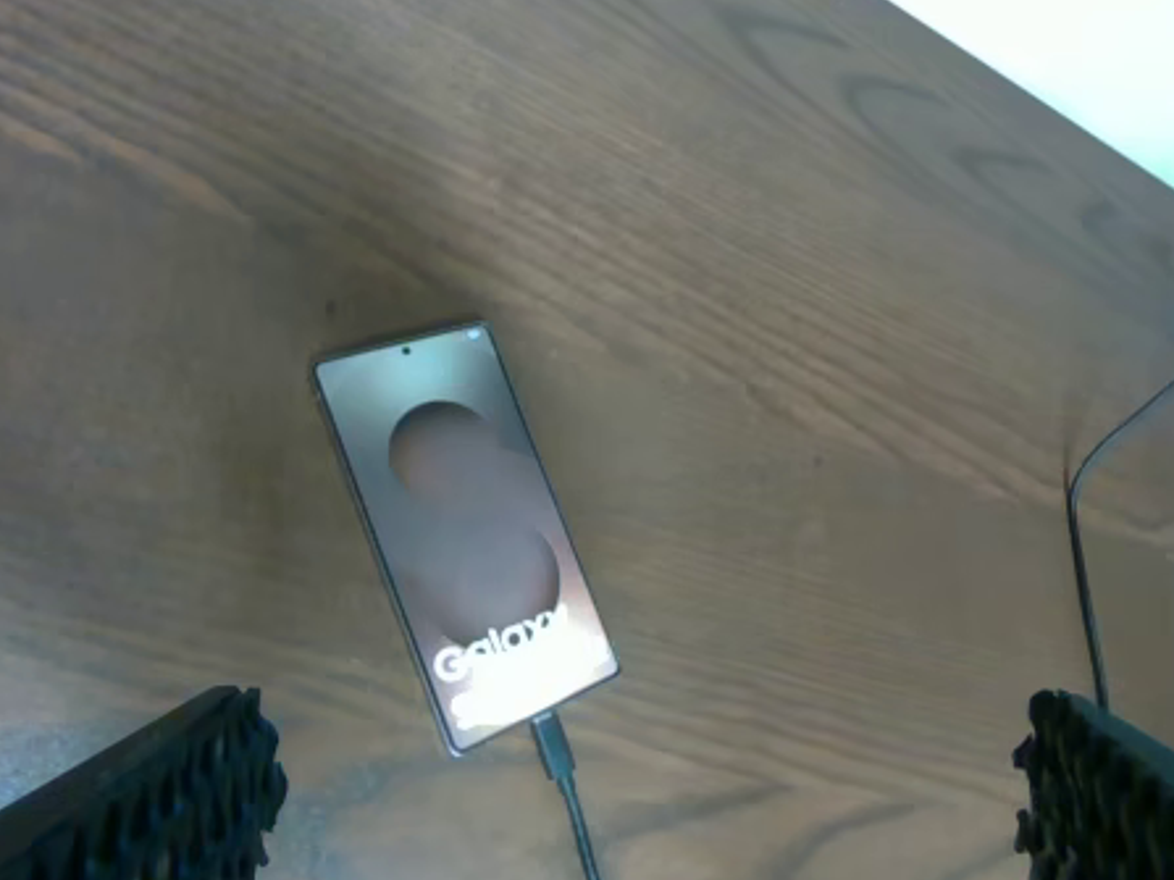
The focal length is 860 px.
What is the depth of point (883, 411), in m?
0.491
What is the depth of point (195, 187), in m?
0.335
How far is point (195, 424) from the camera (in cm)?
31.2
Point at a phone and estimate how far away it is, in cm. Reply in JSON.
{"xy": [479, 558], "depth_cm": 34.1}
